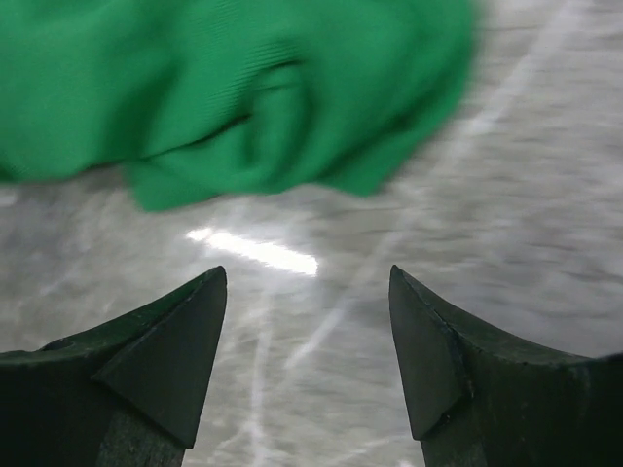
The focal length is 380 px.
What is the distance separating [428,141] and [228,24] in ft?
0.348

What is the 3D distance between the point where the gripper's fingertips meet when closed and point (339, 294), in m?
0.062

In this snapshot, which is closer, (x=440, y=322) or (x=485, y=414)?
(x=485, y=414)

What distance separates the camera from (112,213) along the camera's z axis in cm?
24.1

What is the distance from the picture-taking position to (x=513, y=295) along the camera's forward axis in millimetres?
185

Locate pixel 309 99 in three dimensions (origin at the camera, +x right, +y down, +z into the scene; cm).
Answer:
(-0.4, -5.6, 16.0)

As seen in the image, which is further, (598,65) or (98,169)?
(98,169)

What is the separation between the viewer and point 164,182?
213 mm

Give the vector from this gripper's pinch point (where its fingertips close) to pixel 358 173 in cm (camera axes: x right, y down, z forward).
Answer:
(2.4, -4.7, 3.7)

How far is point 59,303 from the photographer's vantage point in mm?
260

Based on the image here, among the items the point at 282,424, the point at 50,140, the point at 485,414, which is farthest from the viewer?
the point at 282,424

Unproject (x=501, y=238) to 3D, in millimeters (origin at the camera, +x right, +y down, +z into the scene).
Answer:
(88, 3, 183)

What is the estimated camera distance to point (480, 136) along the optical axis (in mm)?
181

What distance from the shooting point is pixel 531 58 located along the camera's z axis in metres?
0.172

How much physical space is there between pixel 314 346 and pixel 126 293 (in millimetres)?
128

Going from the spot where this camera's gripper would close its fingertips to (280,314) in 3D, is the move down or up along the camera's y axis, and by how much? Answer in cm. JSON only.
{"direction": "down", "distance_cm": 2.9}

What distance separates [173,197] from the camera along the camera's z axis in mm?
215

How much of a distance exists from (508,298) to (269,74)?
0.495 feet

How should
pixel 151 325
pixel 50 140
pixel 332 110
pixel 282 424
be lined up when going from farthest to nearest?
pixel 282 424 > pixel 50 140 > pixel 332 110 > pixel 151 325

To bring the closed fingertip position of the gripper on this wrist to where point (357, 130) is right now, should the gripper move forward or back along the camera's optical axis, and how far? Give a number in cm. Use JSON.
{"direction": "forward", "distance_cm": 1.9}

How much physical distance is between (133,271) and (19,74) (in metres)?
0.120

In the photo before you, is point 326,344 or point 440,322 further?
point 326,344

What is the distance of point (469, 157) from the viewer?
0.601ft

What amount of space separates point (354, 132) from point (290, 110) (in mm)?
30

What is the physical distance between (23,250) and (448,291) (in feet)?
0.922

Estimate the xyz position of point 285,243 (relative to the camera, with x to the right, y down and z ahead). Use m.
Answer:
(-0.019, 0.007, 0.212)

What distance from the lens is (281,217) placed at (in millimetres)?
211
